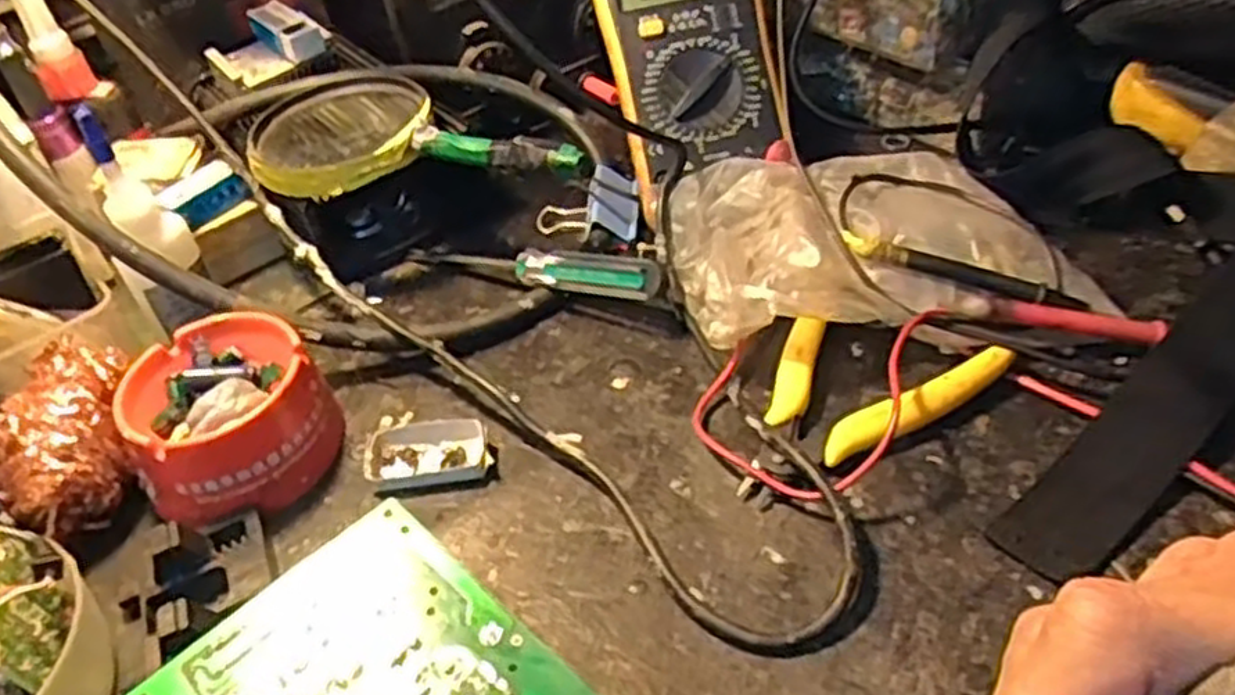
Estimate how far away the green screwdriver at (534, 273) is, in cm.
46.5
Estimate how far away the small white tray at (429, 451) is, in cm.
39.2
